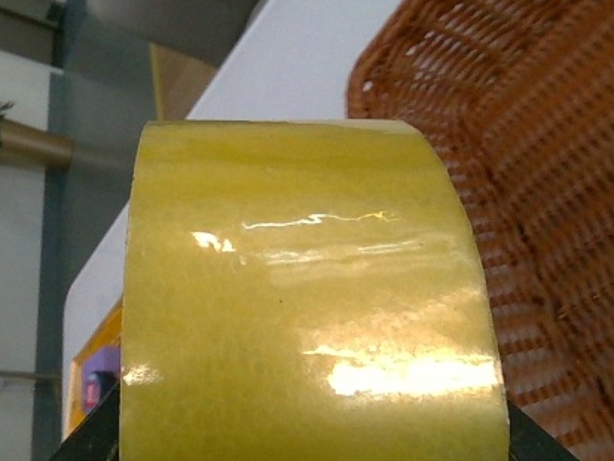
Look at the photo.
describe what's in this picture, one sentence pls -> A close-up of a glossy yellowish roll of tape in front of the camera, with a brown wicker basket on a white surface to the right and a blurry room behind.
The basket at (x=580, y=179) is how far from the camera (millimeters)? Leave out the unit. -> 294
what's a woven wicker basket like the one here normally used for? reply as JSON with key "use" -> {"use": "holding, storing or carrying items"}
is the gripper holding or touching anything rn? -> It looks like it has a roll of shiny yellowish tape right at the gripper, though the contact points aren't clearly visible.
